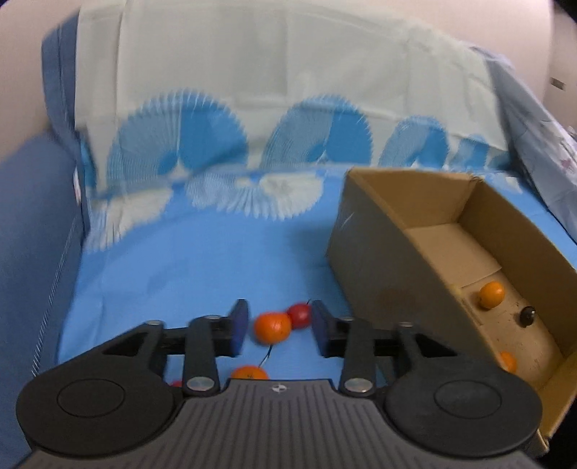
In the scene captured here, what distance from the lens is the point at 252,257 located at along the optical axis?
36.2 centimetres

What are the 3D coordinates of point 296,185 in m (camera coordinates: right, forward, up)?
(0.028, 0.498, 0.105)

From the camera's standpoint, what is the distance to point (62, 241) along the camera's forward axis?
0.934 feet

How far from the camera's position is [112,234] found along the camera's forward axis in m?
0.376

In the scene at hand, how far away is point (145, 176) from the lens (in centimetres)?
43.8

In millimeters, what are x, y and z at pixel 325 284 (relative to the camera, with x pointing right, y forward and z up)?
(56, 341, -56)

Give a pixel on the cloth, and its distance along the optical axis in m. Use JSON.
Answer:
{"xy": [198, 260], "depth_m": 0.347}

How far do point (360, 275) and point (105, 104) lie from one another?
0.478 meters

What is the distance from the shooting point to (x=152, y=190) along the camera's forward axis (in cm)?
45.5

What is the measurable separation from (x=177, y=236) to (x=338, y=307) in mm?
248

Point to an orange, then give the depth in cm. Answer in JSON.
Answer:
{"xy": [272, 327], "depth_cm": 25.7}

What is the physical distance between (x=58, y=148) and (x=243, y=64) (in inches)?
14.11

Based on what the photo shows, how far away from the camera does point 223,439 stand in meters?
0.042

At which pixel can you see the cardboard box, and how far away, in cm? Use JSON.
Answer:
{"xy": [397, 231], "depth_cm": 22.5}

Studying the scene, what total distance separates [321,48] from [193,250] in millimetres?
453

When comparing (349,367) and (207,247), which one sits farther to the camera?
(207,247)

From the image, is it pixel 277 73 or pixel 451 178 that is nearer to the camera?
pixel 451 178

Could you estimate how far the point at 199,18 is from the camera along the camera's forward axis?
33.6cm

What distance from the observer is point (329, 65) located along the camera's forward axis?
0.456 metres

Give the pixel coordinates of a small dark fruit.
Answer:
(528, 316)

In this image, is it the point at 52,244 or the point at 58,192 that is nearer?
the point at 52,244

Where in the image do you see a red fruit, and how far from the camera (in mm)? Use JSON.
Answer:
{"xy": [300, 316], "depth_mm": 281}

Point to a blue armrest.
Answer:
[32,217]
